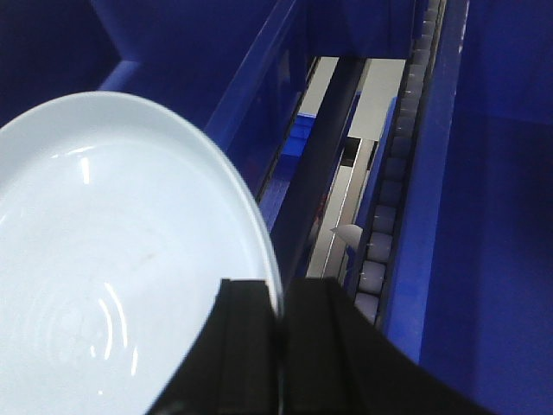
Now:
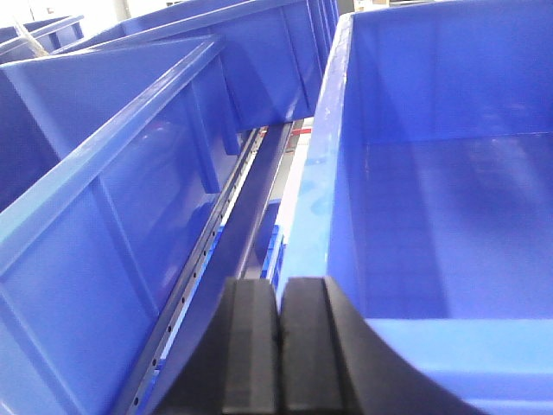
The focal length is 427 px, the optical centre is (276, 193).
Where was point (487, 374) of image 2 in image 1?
out of view
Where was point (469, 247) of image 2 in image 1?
[512, 270]
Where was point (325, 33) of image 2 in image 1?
out of view
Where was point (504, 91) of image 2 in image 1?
out of view
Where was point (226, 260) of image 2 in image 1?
[287, 238]
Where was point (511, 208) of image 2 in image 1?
out of view
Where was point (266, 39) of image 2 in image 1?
out of view
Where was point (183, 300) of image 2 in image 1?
hidden
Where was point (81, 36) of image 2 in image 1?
out of view
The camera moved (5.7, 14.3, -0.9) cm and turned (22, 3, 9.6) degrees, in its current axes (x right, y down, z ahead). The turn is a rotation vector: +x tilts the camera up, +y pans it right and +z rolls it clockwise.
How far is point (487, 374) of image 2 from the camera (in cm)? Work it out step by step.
In image 1: out of view, so can't triangulate
Depth by eye ≈ 9.9 cm
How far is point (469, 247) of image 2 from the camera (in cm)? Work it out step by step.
In image 1: (512, 270)
Lens distortion: small
With the camera's turn undone = (512, 270) rotated by (-22, -3, -9.6) degrees = (538, 409)
Disparity in y = 409 - 247 = 162 px
Pixels from centre = 409 - 193 = 216 px
Depth = (focal length × move down - pixels from centre × move ahead) / disparity = (427 × 14.3 - 216 × (-0.9)) / 162 = (6106.1 - (-194.4)) / 162 = 6300.5 / 162 = 38.9 cm
